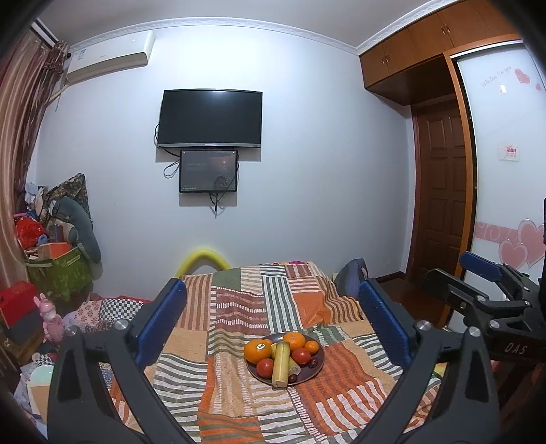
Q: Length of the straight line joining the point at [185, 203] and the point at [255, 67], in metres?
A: 1.194m.
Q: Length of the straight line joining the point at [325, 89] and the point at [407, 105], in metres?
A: 1.127m.
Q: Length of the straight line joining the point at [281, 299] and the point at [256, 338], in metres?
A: 0.197m.
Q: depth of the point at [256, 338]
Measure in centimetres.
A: 53.9cm.
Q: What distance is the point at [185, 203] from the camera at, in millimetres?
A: 1361mm.
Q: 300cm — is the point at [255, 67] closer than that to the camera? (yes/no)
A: Yes.
